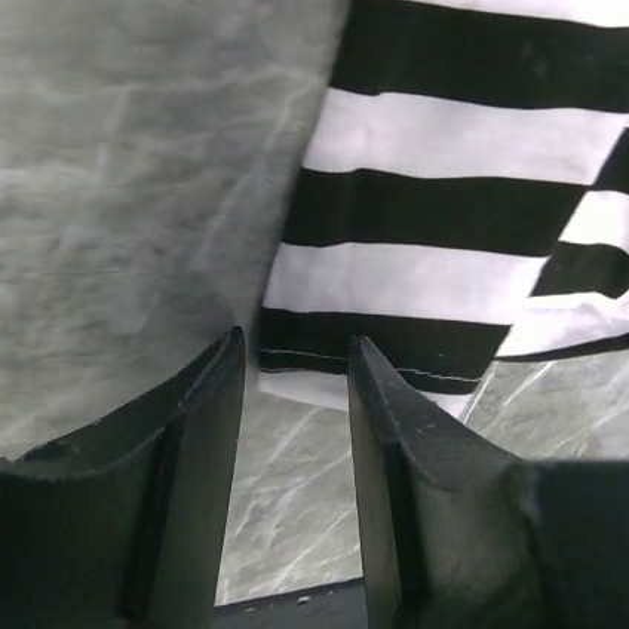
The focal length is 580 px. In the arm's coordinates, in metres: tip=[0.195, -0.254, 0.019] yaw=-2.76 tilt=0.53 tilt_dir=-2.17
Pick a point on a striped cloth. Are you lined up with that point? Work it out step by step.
Striped cloth: at (549, 168)
Spot straight below the gripper: (285, 331)
Error right in the image ≈ 0.062 m
Error up in the image ≈ 0.043 m
Image right, in the arm's axes = (cos(yaw), sin(yaw)) = (cos(-2.76), sin(-2.76)) = (-0.928, -0.372)
Image up, in the arm's axes = (-sin(yaw), cos(yaw)) = (0.372, -0.928)
Move = error right × image right + error up × image up = 0.062 × (-0.928, -0.372) + 0.043 × (0.372, -0.928) = (-0.042, -0.063) m
Target = tip + move = (0.195, -0.254) + (-0.042, -0.063) = (0.153, -0.317) m
Distance to move = √((-0.042)² + (-0.063)²) = 0.076 m
Lined up (within 0.02 m)? 0.076 ≥ 0.02, so no
